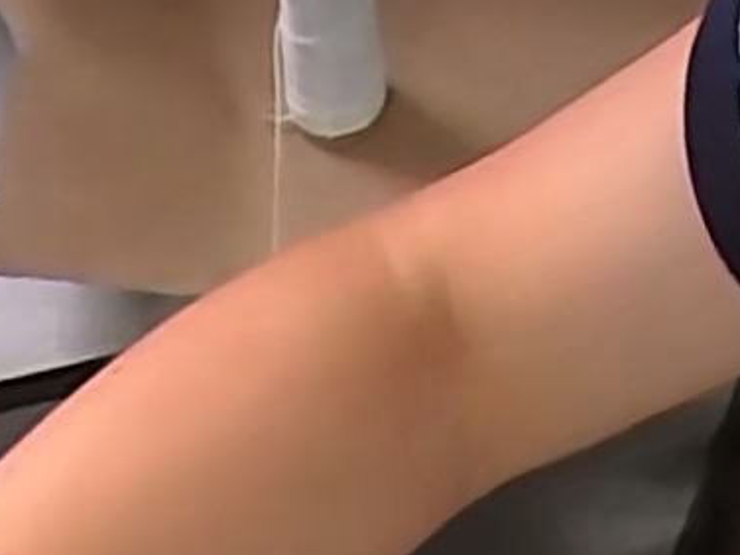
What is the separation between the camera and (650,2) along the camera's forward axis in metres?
0.894

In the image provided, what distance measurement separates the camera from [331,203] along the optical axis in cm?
77.5

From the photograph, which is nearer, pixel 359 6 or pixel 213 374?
pixel 213 374

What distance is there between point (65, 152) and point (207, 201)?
0.218 m

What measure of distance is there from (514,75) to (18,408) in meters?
0.356

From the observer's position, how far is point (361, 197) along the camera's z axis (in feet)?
2.583

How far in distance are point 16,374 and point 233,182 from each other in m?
0.153

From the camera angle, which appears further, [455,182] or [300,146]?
[300,146]

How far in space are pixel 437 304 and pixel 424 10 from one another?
0.474m

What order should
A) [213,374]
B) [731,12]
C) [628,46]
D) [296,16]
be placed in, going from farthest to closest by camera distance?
[628,46] > [296,16] > [213,374] > [731,12]

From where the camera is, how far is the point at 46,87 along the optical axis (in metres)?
0.843

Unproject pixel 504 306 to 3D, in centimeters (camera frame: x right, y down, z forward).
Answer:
(3.1, 0.7, 32.8)

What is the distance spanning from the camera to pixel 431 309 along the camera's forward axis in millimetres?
327

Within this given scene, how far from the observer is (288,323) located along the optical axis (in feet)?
1.078

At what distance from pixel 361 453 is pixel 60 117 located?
59.5cm

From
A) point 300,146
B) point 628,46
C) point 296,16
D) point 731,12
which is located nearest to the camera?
point 731,12

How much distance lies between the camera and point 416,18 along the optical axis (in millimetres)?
771

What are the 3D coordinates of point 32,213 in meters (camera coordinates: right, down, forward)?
(-0.152, -0.029, 0.625)

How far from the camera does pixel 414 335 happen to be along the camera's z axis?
0.328 m

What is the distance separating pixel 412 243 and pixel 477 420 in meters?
0.045

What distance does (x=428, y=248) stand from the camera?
0.333 meters

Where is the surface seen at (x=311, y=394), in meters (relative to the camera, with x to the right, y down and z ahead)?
(-0.014, 0.027, 0.327)

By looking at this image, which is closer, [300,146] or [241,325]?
[241,325]
